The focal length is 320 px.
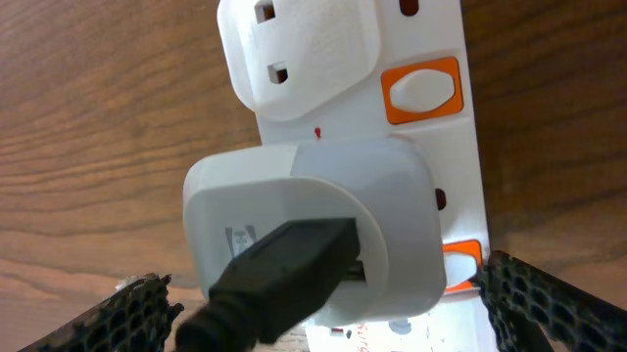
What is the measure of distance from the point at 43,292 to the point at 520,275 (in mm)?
284

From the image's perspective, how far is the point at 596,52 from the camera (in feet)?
0.29

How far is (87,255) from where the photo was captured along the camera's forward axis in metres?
0.19

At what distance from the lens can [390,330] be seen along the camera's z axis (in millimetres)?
105

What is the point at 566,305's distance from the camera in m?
0.07

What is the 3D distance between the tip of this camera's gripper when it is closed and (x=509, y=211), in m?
0.07

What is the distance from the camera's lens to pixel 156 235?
16.6 cm

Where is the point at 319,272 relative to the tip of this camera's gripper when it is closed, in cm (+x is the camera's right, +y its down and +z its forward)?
(0.2, -2.1, -4.9)

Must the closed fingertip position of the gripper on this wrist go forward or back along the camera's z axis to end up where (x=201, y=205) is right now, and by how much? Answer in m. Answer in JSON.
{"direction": "back", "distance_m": 0.017}

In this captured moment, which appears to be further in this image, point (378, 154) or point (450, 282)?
point (450, 282)

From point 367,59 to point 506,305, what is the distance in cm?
7.3

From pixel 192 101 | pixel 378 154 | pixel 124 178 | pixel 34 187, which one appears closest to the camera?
pixel 378 154

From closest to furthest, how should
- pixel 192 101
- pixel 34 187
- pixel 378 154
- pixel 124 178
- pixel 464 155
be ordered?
pixel 378 154, pixel 464 155, pixel 192 101, pixel 124 178, pixel 34 187

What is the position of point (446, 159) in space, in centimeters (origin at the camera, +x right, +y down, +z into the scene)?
(3.8, -0.4, 8.8)

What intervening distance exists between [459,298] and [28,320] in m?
0.30

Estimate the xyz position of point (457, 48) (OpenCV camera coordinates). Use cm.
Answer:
(3.8, -3.3, 8.2)

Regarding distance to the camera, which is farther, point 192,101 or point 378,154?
point 192,101

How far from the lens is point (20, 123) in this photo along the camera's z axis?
0.18 m

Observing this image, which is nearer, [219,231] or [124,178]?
[219,231]

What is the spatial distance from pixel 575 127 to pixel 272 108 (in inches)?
3.55

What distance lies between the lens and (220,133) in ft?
0.45

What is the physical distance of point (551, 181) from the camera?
0.10m

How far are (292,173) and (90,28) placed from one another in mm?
146

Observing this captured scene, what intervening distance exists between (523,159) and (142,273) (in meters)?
0.19

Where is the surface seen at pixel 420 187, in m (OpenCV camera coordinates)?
(0.022, 0.003, 0.064)

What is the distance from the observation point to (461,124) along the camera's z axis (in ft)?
0.28

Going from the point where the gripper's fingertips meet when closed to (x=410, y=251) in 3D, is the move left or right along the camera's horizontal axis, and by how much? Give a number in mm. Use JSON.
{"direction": "right", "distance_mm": 21}
